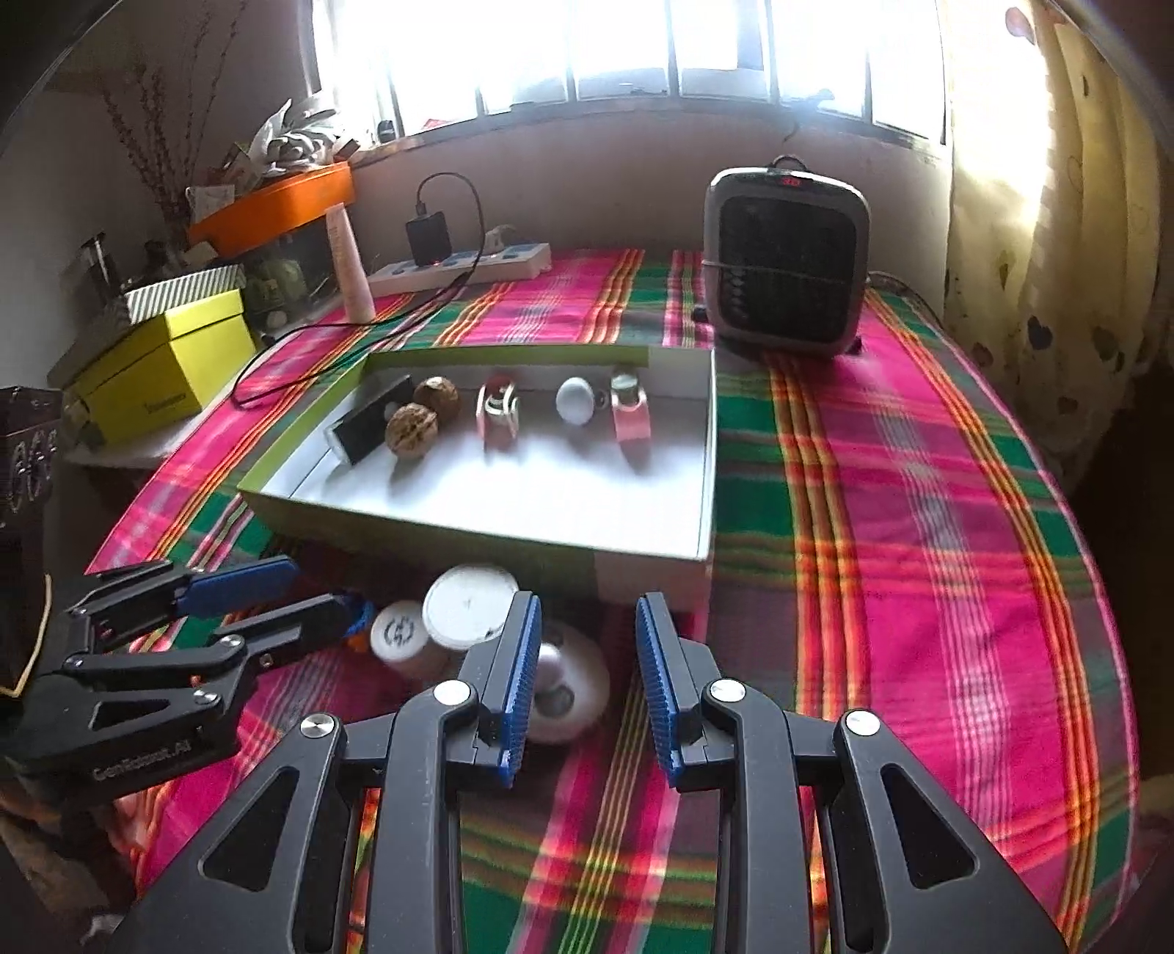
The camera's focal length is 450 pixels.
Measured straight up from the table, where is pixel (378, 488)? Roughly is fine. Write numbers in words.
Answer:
zero inches
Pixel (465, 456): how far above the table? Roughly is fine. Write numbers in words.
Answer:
zero inches
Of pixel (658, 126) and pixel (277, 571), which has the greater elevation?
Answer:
pixel (658, 126)
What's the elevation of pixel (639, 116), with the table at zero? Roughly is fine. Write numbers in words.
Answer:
seven inches
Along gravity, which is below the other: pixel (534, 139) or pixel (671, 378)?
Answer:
pixel (671, 378)
